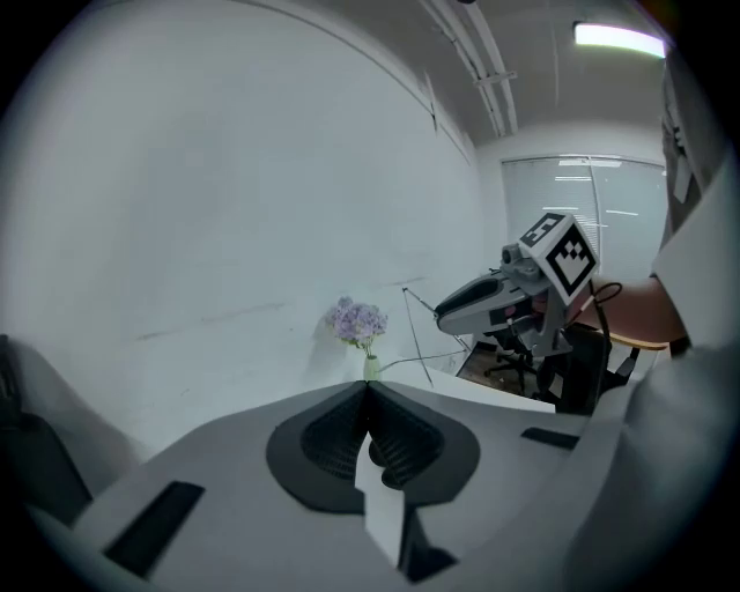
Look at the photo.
Prompt: I'm trying to figure out if point (426, 364) or point (467, 357) is closer to the camera. Which? Answer in a sentence.
Response: Point (426, 364) is nearer.

Prompt: Is point (291, 325) nearer to the camera than point (472, 221), or the other way round? Answer in a sentence.
Response: The nearer one is point (291, 325).

Prompt: Can you see whether point (310, 346) or point (470, 251) is farther from the camera? Answer in a sentence.
Response: My answer is point (470, 251).

